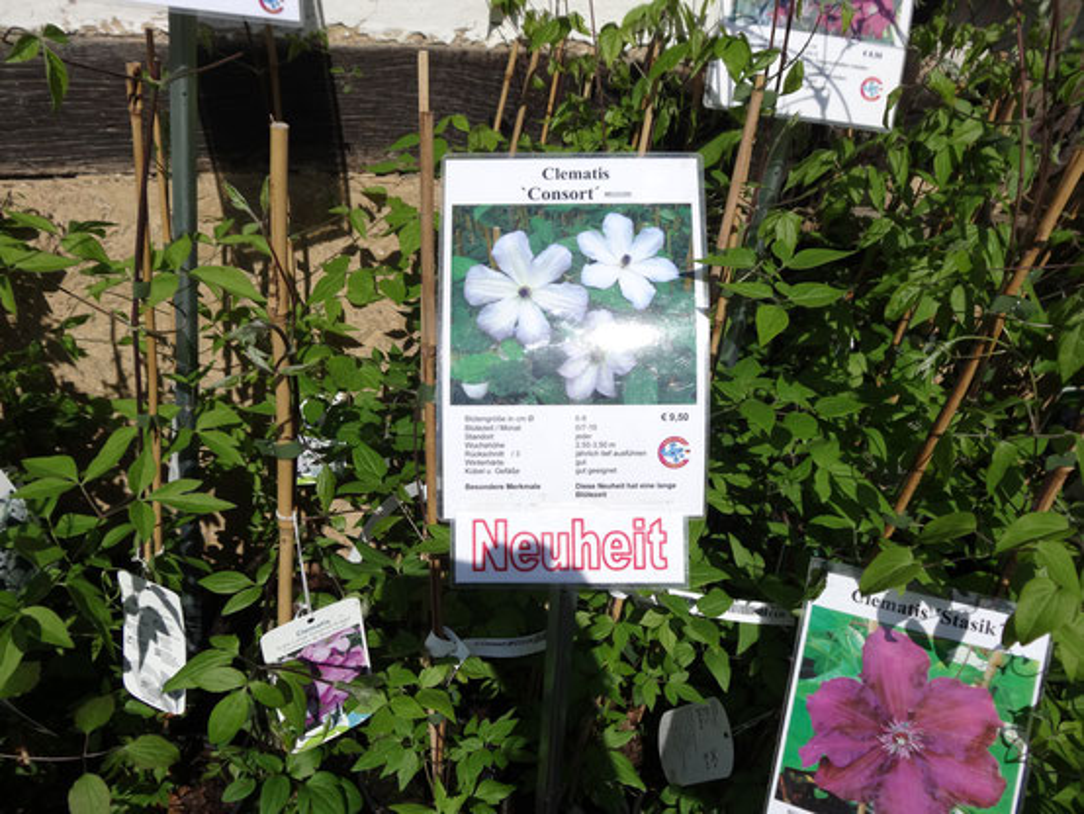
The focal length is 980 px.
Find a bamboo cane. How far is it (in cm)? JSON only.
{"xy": [431, 368], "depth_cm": 71.1}
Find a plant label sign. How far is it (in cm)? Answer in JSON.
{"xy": [572, 359], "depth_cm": 70.6}
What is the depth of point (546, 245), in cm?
71.9
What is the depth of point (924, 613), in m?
0.732
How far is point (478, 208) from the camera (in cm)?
71.7
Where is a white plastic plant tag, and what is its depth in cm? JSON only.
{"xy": [325, 666], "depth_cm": 82.5}
